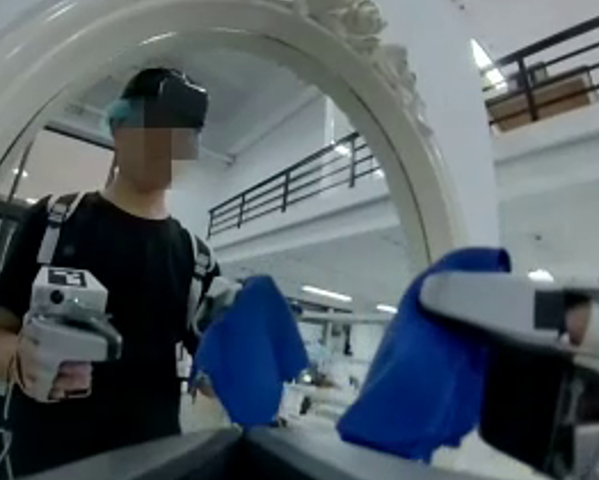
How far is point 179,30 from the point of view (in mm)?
230

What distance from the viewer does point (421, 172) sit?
1.272 ft

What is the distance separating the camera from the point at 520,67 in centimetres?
262.6

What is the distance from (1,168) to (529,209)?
3.200 meters

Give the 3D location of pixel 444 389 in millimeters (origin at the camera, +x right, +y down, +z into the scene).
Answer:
(69, 68, 151)

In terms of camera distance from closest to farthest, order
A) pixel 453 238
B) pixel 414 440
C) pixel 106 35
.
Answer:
pixel 414 440 → pixel 106 35 → pixel 453 238

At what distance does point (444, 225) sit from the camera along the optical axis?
0.391 meters

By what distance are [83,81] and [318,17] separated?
8.42 inches

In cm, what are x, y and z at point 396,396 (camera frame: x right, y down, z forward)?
(4.8, 7.4, 15.8)

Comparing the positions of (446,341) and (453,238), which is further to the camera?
(453,238)

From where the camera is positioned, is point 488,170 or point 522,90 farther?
point 522,90

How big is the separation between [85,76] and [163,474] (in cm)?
22.9

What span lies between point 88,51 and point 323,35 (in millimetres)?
215

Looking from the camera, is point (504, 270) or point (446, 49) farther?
point (446, 49)

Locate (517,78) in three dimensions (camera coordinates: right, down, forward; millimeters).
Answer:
(1869, -1347, 2645)

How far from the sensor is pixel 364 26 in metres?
0.315

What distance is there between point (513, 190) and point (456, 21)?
79.58 inches

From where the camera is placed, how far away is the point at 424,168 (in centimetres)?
38.5

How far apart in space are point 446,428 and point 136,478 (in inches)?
5.32

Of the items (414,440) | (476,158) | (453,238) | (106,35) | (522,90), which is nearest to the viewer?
(414,440)

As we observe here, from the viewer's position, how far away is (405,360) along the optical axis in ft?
0.544

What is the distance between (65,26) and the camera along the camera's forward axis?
153 millimetres

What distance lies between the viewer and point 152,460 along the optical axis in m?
0.075
